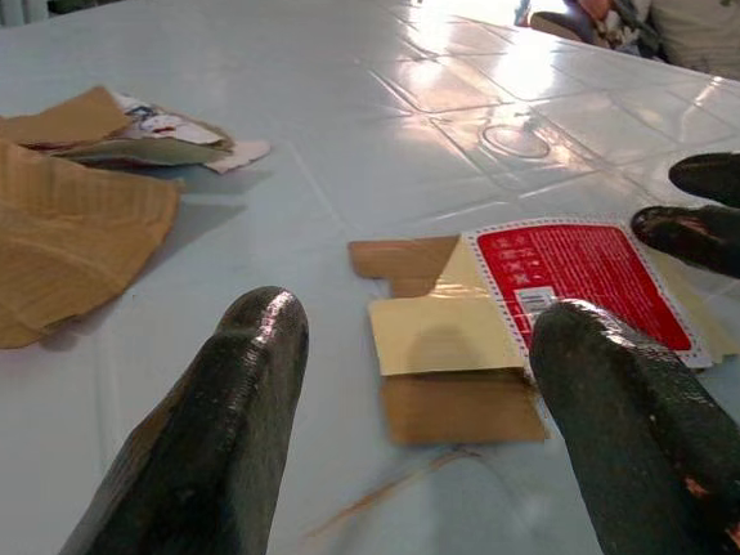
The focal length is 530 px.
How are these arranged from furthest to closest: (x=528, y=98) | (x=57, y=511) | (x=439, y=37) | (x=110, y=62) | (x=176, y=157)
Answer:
(x=439, y=37)
(x=528, y=98)
(x=110, y=62)
(x=176, y=157)
(x=57, y=511)

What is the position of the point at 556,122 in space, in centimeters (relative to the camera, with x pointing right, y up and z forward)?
(14.4, 12.0, 40.1)

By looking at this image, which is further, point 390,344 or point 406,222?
point 406,222

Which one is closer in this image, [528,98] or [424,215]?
[424,215]

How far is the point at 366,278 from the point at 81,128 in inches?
6.44

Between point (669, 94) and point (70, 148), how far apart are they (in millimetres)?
527

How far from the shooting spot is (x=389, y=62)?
454mm

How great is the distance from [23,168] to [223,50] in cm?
25.4

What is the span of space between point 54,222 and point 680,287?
0.875 feet

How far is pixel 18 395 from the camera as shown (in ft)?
0.524

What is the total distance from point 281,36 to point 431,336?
371 mm

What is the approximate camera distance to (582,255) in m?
0.232

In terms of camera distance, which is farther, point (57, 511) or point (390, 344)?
point (390, 344)

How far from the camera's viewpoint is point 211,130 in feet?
0.969

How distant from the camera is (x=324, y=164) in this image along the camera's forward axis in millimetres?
294

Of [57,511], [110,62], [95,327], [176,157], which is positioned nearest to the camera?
[57,511]

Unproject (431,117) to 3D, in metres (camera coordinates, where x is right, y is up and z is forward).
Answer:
(0.044, 0.114, 0.370)

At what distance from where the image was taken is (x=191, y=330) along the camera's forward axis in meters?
0.188

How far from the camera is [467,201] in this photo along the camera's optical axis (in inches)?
11.24

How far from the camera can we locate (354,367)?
0.608 feet

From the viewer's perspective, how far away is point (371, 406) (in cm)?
17.4

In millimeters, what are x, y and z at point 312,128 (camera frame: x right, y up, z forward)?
(-36, 93, 327)

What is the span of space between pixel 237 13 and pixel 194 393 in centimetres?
51.9
